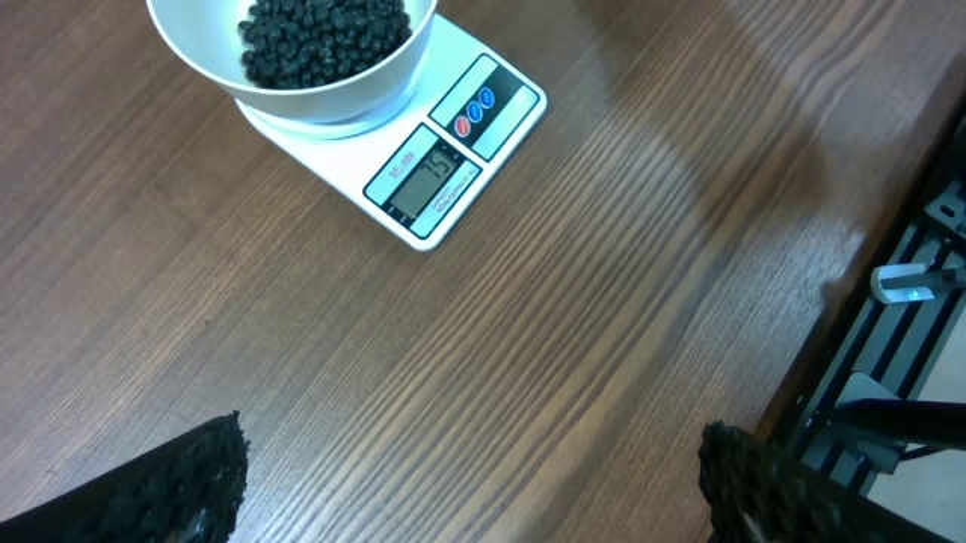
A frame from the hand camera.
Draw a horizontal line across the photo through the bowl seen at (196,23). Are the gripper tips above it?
No.
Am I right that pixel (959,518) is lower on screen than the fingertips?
Yes.
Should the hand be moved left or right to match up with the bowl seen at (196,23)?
The bowl? left.
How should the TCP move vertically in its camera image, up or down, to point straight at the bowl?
Should be up.
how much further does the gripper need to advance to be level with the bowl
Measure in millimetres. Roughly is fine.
Roughly 263 mm.
